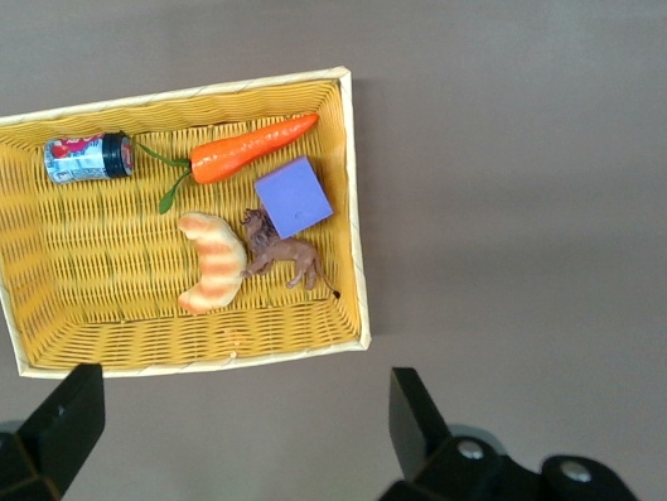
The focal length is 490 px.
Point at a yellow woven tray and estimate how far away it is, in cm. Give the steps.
Pixel: (92, 268)
Opposite edges: (151, 95), (189, 370)
Apparent size = √((189 − 151)² + (370 − 95)²) = 278 px
True size ≈ 28.9 cm
Depth = focal length × true size / apparent size = 490 × 28.9 / 278 = 50.9 cm
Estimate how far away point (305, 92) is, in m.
0.483
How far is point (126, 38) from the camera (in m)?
0.519
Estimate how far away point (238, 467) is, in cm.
62.2
